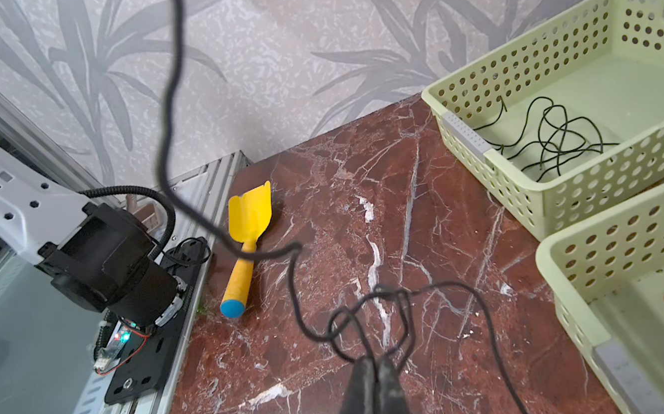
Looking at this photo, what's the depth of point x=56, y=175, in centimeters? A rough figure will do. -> Roughly 69 centimeters.
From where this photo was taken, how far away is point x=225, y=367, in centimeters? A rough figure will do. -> Roughly 37 centimeters.
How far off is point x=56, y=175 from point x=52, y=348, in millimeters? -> Roughly 325 millimeters.
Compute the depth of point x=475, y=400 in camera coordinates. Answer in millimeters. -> Roughly 250 millimeters.
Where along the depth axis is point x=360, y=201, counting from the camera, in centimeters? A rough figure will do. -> Roughly 44 centimeters.
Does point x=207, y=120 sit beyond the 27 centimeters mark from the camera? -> Yes.
